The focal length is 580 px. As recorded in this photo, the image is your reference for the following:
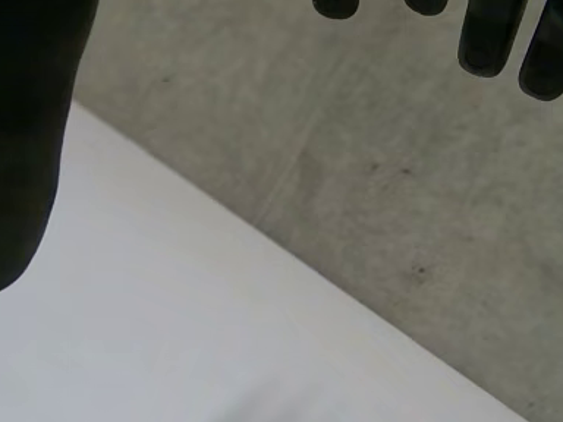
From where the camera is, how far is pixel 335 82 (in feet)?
2.280

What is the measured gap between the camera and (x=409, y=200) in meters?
0.673

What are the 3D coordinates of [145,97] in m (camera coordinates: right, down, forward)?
(-0.186, -0.156, 0.808)

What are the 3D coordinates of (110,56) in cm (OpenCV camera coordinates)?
(-23.8, -21.7, 82.5)

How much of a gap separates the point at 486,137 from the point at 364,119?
142 millimetres

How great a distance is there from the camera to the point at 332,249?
72.0 centimetres

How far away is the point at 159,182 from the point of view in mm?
735

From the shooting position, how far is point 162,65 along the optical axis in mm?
792

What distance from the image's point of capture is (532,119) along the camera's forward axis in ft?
1.990

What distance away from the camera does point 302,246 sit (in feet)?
2.416

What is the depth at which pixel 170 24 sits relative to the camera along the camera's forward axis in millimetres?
779

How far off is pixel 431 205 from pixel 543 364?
217 millimetres

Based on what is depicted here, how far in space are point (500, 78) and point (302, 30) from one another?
0.791 feet

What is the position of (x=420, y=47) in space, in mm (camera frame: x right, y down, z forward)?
(157, -185, 648)

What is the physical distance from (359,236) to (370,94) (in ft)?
0.560

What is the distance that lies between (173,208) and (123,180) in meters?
0.067

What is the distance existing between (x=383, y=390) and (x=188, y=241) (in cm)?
25.8

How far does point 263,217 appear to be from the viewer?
29.76 inches
